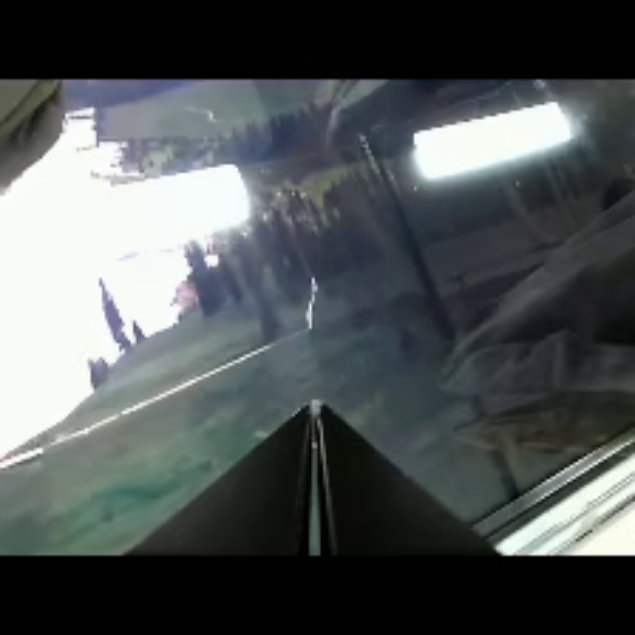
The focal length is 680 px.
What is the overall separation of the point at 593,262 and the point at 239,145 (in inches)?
16.18

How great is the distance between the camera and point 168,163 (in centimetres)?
55.3

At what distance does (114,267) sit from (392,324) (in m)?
0.245

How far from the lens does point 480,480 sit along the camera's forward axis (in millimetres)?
609

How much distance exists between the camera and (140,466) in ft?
1.598

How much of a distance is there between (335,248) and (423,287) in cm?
9.5

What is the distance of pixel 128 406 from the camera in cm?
49.3

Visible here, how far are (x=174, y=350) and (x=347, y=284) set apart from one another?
0.556ft

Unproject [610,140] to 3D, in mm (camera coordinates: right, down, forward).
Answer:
(370, -222, 800)

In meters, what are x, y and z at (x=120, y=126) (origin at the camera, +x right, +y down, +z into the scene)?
(-0.141, -0.162, 0.543)

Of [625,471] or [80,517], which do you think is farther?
[625,471]

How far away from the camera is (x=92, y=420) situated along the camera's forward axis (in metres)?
0.481

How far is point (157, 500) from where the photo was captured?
0.487 meters

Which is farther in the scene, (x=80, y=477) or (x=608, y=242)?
(x=608, y=242)

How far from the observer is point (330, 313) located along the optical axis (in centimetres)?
57.8

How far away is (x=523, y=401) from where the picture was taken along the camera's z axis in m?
0.652

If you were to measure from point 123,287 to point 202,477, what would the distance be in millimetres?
154

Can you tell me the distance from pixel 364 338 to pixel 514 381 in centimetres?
17.0

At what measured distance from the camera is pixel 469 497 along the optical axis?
60.0 cm

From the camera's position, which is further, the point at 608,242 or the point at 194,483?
the point at 608,242

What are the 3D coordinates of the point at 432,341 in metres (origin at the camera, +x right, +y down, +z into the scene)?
(0.124, 0.012, 0.622)
